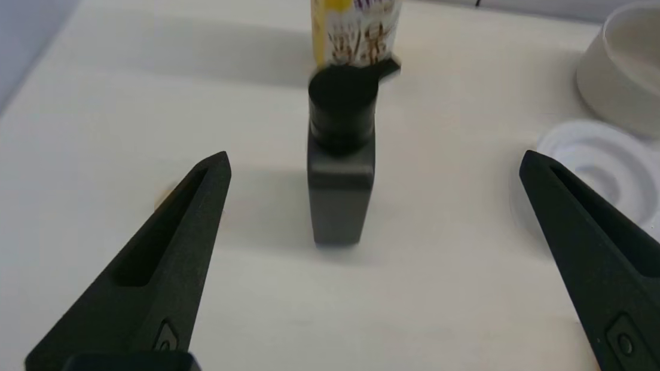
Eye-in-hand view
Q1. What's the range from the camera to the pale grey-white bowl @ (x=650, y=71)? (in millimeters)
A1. 350 millimeters

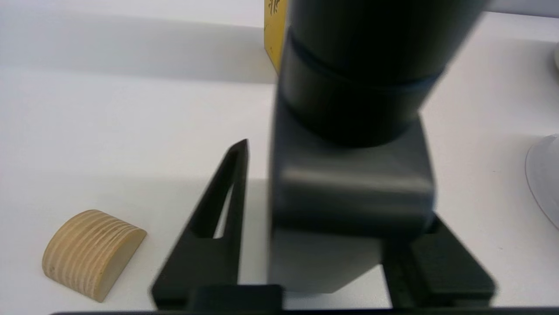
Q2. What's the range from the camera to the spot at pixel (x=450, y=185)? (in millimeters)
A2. 190 millimeters

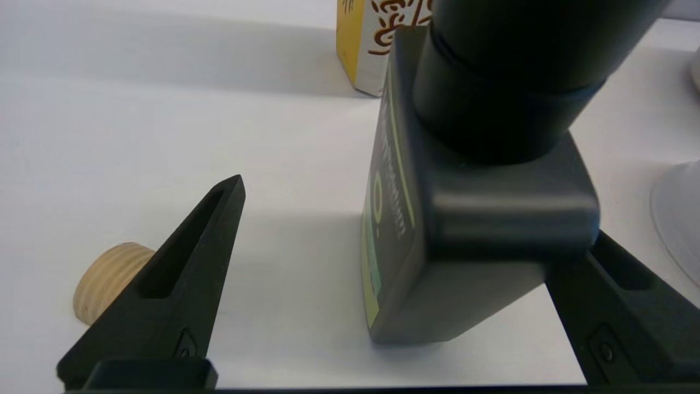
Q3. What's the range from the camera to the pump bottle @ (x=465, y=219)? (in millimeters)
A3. 66 millimeters

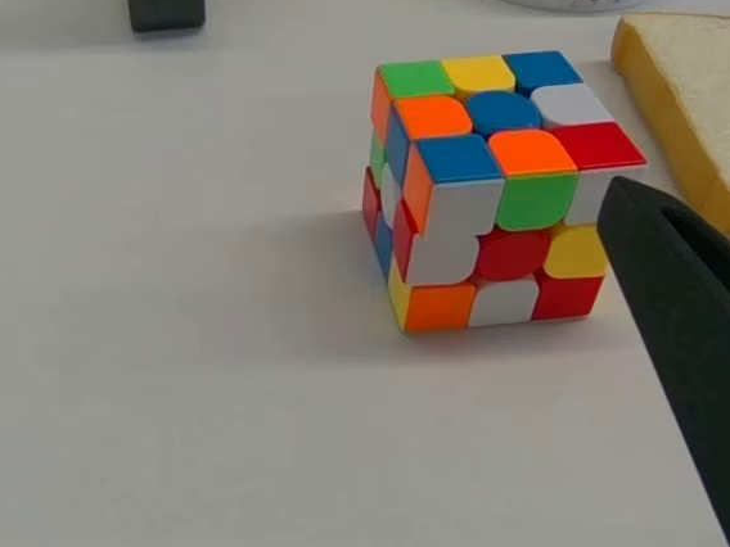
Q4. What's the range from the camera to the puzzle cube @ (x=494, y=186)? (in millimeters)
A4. 208 millimeters

